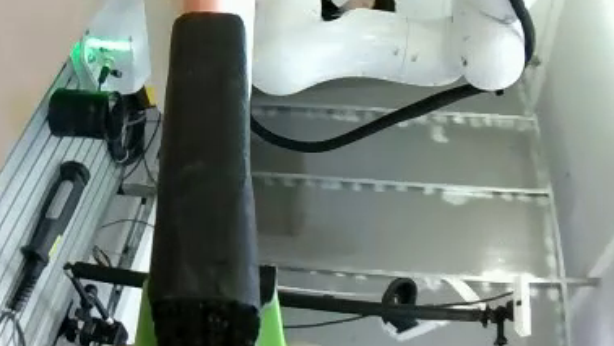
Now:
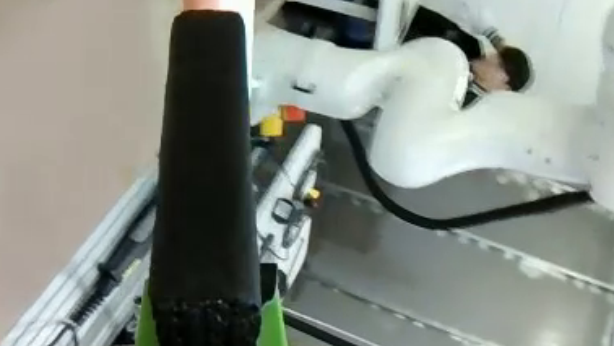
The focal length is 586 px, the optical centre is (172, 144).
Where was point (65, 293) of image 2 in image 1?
out of view
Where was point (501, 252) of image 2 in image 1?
[420, 190]
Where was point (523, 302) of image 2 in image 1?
[457, 228]
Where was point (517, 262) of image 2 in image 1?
[438, 194]
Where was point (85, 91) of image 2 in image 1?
out of view
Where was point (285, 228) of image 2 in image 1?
hidden
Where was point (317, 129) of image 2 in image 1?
hidden
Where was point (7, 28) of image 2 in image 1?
out of view
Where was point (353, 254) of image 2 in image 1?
[279, 229]
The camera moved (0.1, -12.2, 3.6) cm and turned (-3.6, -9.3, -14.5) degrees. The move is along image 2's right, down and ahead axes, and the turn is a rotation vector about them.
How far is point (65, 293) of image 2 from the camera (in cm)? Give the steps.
Same point in image 1: out of view, so can't triangulate
Depth ≈ 79.3 cm
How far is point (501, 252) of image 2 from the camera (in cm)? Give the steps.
Same point in image 1: (420, 190)
Lens distortion: too large to triangulate
Depth ≈ 296.2 cm
